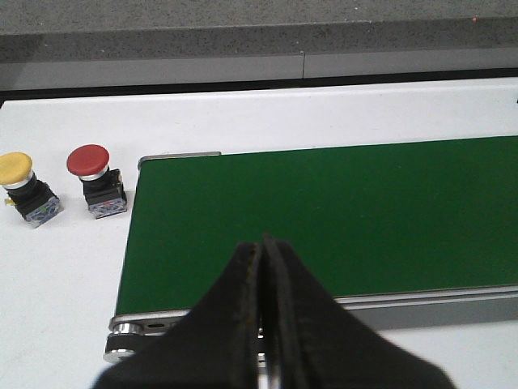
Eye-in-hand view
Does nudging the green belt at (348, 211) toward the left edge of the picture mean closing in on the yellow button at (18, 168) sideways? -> Yes
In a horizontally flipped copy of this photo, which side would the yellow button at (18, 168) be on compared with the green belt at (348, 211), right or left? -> Right
